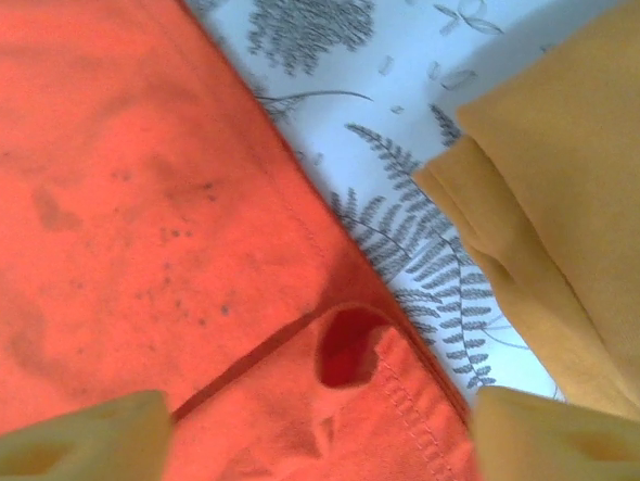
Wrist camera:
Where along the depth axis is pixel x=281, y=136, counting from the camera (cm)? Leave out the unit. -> 15.3
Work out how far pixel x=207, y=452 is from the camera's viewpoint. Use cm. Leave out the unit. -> 17.7
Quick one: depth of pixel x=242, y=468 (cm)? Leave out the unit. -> 17.1
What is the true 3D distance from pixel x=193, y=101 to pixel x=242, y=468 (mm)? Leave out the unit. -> 149
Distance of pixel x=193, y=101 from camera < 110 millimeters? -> Nope
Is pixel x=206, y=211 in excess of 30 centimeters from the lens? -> Nope
